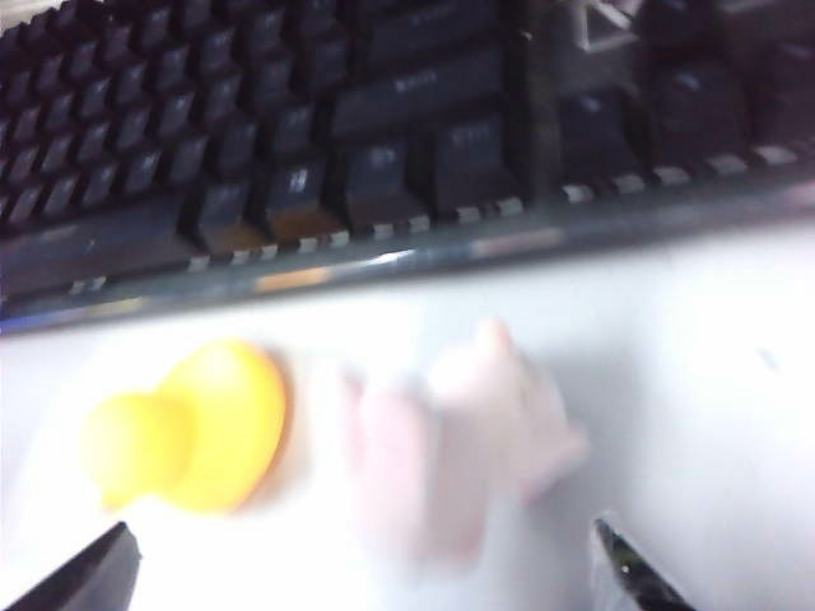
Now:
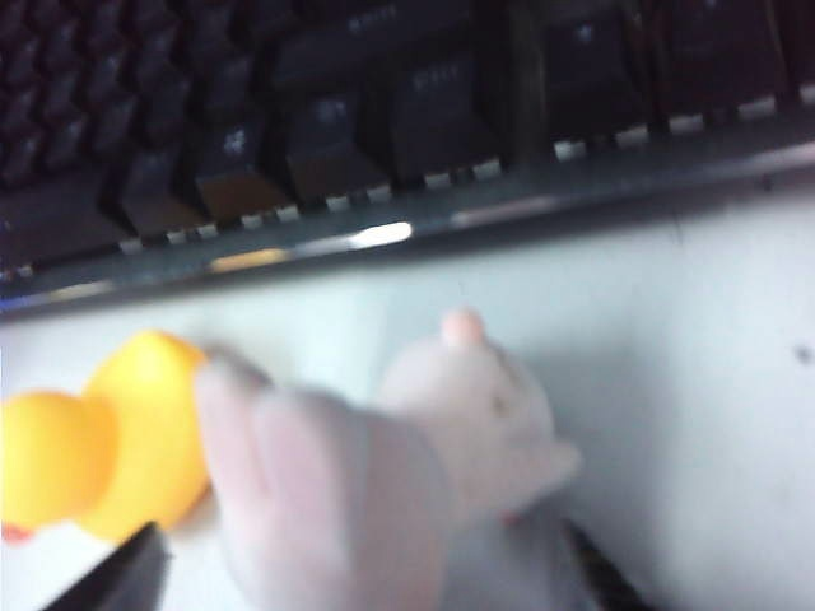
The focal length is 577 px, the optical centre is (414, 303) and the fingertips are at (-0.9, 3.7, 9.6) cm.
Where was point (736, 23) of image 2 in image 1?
[712, 101]
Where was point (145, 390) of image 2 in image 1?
[219, 388]
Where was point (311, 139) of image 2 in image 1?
[367, 180]
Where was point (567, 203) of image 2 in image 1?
[576, 235]
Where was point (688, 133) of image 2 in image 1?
[675, 184]
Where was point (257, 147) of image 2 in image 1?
[320, 184]
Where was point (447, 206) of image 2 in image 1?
[476, 235]
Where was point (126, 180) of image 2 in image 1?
[202, 207]
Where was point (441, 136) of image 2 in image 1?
[474, 181]
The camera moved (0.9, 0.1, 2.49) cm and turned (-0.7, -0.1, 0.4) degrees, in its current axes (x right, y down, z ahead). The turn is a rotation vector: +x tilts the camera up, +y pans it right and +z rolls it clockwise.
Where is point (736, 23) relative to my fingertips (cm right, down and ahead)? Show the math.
Same point in image 1: (712, 101)
Lens distortion: small
Without the rotation = (712, 101) rotated by (0.7, 0.1, -0.4) degrees = (713, 91)
Parallax in y = 91 - 23 = 68 px
Pixels from centre = 91 - 303 = -212 px
Depth = (focal length * move down - pixels from centre * move ahead) / parallax = (577 * 0.1 - (-212) * 2.49) / 68 = (57.7 - (-527.88)) / 68 = 585.58 / 68 = 8.6 cm
Right of the camera = (x - centre x) * depth / focal length = (736 - 414) * 8.6 / 577 = 4.8 cm
Down from the camera = (y - centre y) * depth / focal length = (23 - 303) * 8.6 / 577 = -4.2 cm
Offset = (right, down, depth) - fingertips = (4.8, -4.2, 8.6) - (-0.9, 3.7, 9.6) = (5.7, -7.9, -1.0) cm
Would the fingertips close on that exact spot? no
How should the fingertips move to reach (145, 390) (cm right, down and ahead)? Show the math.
Same point in image 1: (219, 388)
Lens distortion: small
Without the rotation = (219, 388) rotated by (0.7, 0.1, -0.4) degrees = (221, 382)
Parallax in x = 221 - 145 = 76 px
Pixels from centre = 221 - 414 = -193 px
Depth = (focal length * move right - pixels from centre * move ahead) / parallax = (577 * 0.9 - (-193) * 2.49) / 76 = (519.3 - (-480.57)) / 76 = 999.87 / 76 = 13.2 cm
Right of the camera = (x - centre x) * depth / focal length = (145 - 414) * 13.2 / 577 = -6.2 cm
Down from the camera = (y - centre y) * depth / focal length = (390 - 303) * 13.2 / 577 = 2.0 cm
Offset = (right, down, depth) - fingertips = (-6.2, 2.0, 13.2) - (-0.9, 3.7, 9.6) = (-5.3, -1.7, 3.6) cm
Would the fingertips close on that exact spot? no
